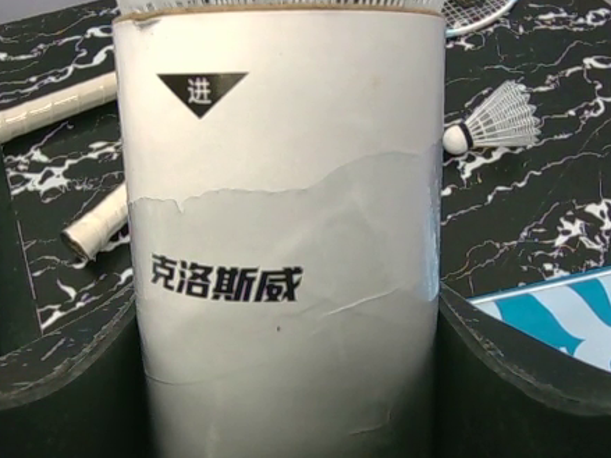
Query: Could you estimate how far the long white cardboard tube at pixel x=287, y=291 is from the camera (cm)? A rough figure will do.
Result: 8 centimetres
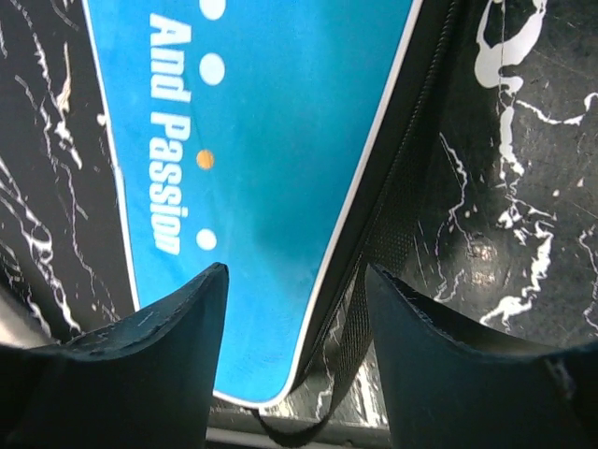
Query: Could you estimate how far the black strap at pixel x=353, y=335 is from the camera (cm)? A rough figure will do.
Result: 19 centimetres
